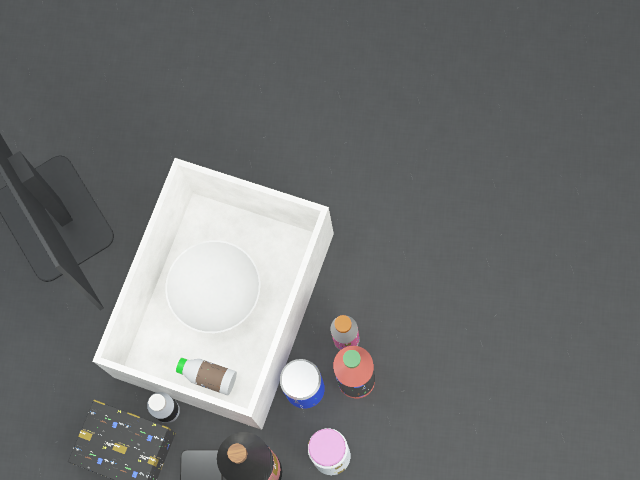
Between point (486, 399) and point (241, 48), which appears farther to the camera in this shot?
point (241, 48)

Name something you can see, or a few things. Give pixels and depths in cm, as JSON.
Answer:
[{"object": "jar", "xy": [329, 451], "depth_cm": 219.1}]

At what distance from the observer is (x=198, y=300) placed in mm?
2423

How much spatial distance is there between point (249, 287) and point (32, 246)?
43.8cm

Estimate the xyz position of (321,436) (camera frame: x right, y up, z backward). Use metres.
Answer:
(0.003, -0.341, -2.199)

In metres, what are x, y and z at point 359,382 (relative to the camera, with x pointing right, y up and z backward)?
(0.069, -0.248, -2.211)

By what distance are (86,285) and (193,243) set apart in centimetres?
28.0

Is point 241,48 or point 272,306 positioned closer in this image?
point 272,306

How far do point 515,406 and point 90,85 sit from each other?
105.7 cm

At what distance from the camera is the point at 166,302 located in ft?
7.974

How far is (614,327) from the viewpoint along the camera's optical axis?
236.4 centimetres

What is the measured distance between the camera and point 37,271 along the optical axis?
245.7cm

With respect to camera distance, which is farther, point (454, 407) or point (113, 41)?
point (113, 41)

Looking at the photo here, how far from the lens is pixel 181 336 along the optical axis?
241.0 centimetres

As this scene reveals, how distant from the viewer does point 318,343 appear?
94.18 inches

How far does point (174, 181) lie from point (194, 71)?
32.4 cm

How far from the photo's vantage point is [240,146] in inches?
98.88

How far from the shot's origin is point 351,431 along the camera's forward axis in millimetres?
2343
